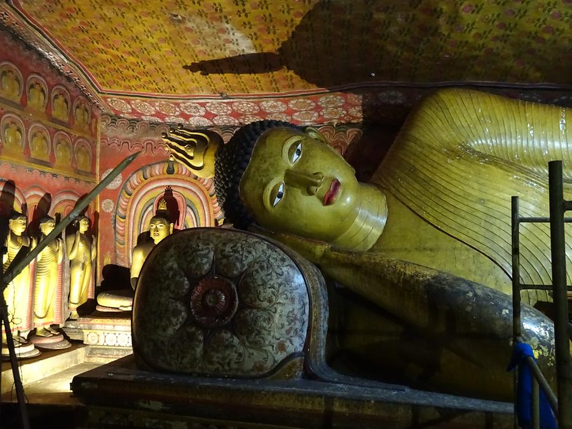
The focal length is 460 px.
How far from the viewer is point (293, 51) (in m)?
3.61

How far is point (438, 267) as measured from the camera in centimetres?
253

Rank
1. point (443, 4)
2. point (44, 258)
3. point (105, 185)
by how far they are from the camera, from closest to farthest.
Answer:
point (105, 185), point (443, 4), point (44, 258)

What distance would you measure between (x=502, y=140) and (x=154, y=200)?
3.50 m

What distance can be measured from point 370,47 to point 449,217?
5.13 ft

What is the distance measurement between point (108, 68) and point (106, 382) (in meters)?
3.13

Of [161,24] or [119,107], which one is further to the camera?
[119,107]

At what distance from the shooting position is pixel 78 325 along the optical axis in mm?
4500

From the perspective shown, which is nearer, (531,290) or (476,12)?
(531,290)

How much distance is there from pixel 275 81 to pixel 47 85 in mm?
2191

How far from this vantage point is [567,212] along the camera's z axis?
7.68 ft

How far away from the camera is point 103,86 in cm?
453

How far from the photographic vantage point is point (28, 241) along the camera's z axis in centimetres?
410

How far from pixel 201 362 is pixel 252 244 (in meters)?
0.55

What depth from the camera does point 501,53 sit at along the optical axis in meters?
3.33

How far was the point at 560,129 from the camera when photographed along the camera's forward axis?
105 inches

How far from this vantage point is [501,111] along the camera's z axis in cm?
276

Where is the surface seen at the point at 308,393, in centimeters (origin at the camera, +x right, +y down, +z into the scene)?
(9, 70, 181)

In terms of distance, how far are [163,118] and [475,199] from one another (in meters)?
3.33

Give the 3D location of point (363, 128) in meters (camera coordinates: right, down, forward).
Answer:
(0.71, -0.80, 4.27)

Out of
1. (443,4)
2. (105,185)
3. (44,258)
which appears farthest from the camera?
(44,258)

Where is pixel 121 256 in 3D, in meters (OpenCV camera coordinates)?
(-1.77, 0.45, 4.97)
